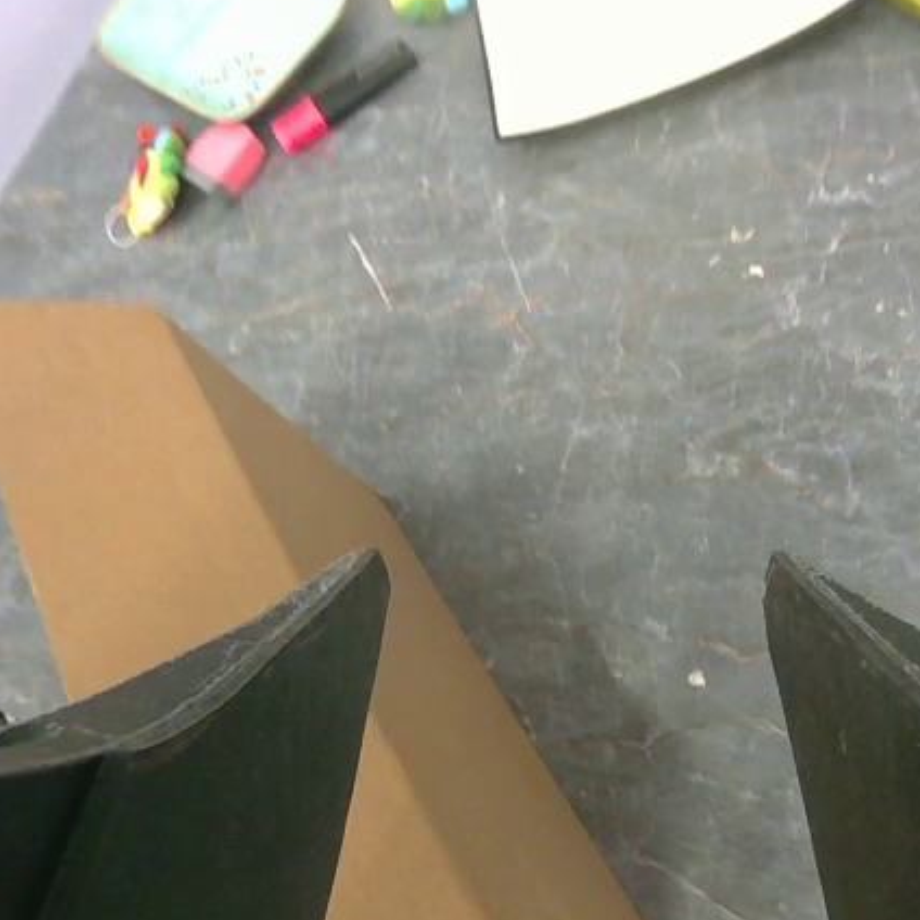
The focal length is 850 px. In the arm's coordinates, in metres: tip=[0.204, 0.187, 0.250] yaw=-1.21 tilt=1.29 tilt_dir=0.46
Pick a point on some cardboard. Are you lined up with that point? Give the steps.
Cardboard: pixel (170, 506)
Where the gripper would land if it went straight down: (757, 715)
Offset right in the picture ≈ -0.142 m
Offset up in the picture ≈ 0.045 m
Picture right, in the arm's axes = (cos(yaw), sin(yaw)) = (cos(-1.21), sin(-1.21)) = (0.353, -0.936)
Picture up, in the arm's axes = (-sin(yaw), cos(yaw)) = (0.936, 0.353)
Move = offset right * picture right + offset up * picture up = -0.142 * (0.353, -0.936) + 0.045 * (0.936, 0.353) = (-0.008, 0.149) m
New position = tip + move = (0.204, 0.187) + (-0.008, 0.149) = (0.196, 0.336) m
Distance to move = sqrt((-0.008)^2 + 0.149^2) = 0.149 m
Lined up (within 0.02 m)? 0.149 >= 0.02, so no
